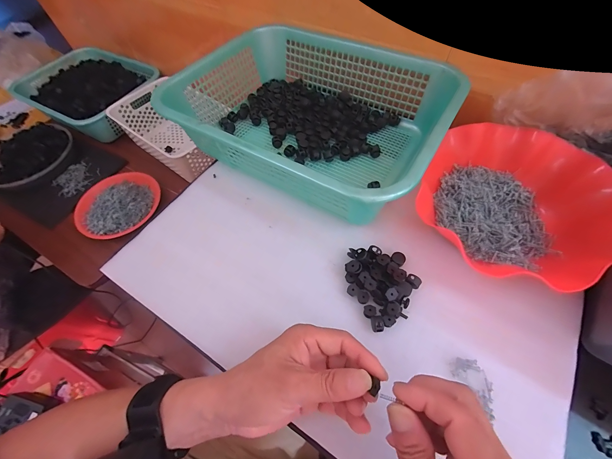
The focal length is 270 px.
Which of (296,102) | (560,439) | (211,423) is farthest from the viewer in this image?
(296,102)

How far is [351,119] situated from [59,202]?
763 mm

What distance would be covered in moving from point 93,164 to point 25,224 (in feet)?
0.708

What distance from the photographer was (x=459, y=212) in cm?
35.0

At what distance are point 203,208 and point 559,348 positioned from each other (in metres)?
0.461

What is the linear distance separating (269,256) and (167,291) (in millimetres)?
150

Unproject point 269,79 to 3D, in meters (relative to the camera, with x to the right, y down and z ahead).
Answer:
(-0.073, -0.303, 0.552)

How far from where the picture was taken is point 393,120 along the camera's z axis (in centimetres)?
47.3

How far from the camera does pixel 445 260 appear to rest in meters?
0.344

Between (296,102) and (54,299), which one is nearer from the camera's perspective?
(296,102)

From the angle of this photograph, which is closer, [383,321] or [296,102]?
[383,321]

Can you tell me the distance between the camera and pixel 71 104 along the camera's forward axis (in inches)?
32.83

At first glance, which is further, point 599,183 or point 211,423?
point 599,183

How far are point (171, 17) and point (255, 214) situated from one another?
101.6 centimetres

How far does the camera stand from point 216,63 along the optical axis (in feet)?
1.518

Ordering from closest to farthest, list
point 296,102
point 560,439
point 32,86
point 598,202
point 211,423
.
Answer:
1. point 211,423
2. point 560,439
3. point 598,202
4. point 296,102
5. point 32,86

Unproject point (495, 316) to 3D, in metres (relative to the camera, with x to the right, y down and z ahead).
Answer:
(0.209, 0.096, 0.300)

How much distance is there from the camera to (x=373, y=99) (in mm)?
486

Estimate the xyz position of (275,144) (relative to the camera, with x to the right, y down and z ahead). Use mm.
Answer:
(-49, -138, 446)

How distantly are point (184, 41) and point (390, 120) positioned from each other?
979 mm

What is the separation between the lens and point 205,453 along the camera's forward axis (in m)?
0.345

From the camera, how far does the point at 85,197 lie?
681mm

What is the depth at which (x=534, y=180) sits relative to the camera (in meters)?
0.368
